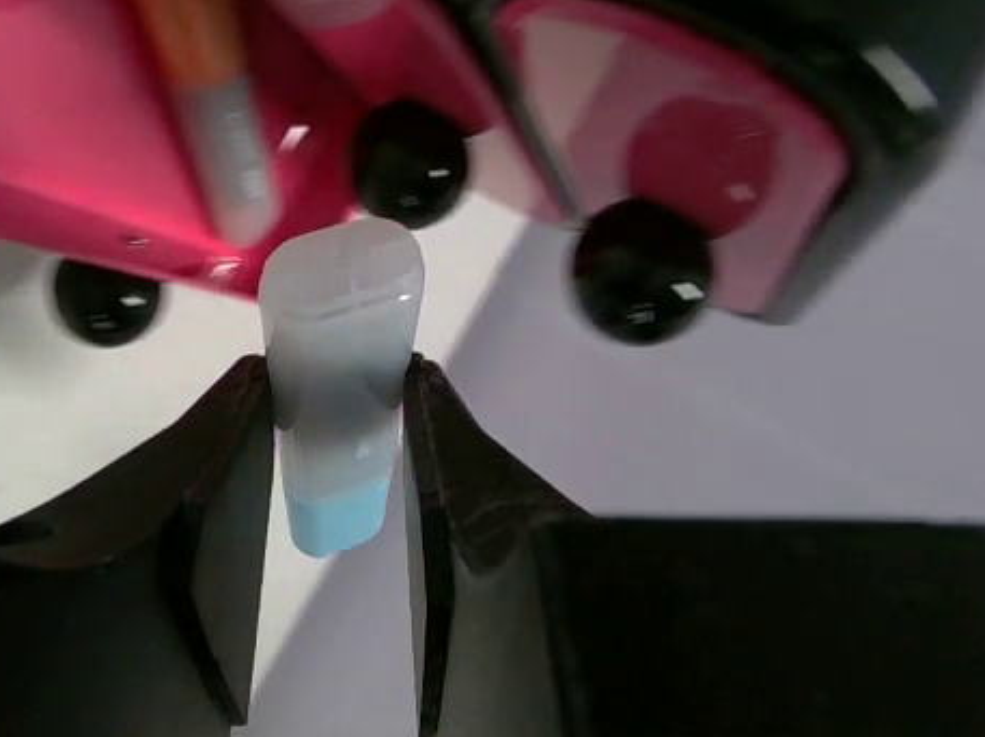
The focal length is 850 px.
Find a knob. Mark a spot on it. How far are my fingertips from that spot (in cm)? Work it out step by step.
Where the fingertips would meet: at (339, 377), depth ≈ 14.9 cm
Knob: at (641, 261), depth ≈ 16.5 cm
Forward = object depth − fingertip depth = 16.5 − 14.9 = 1.6 cm
Right of the fingertips ≈ 5.8 cm
Down from the fingertips ≈ -2.1 cm
Distance = √(forward² + right² + down²) = √(1.6² + 5.8² + (-2.1)²) = 6.4 cm
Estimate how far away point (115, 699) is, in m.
0.061
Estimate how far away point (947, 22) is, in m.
0.090
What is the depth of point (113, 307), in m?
0.217
